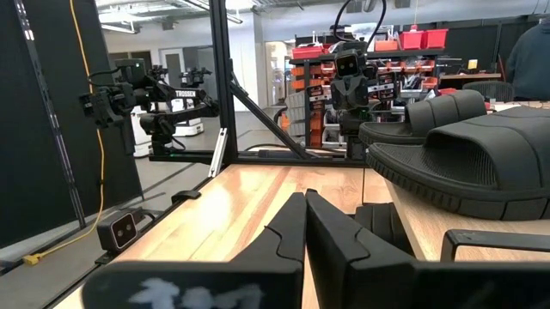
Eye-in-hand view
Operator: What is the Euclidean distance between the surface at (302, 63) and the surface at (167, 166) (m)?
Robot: Approx. 1.97 meters.
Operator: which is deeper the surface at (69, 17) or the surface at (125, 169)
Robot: The surface at (125, 169).
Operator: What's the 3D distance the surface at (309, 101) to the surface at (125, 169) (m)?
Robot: Approx. 1.69 meters.
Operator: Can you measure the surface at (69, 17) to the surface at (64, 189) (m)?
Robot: Approx. 1.18 meters.
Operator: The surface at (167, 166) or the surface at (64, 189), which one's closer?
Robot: The surface at (64, 189).
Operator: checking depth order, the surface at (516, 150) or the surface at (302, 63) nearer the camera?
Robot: The surface at (516, 150).
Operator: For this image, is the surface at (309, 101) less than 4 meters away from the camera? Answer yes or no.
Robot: Yes.
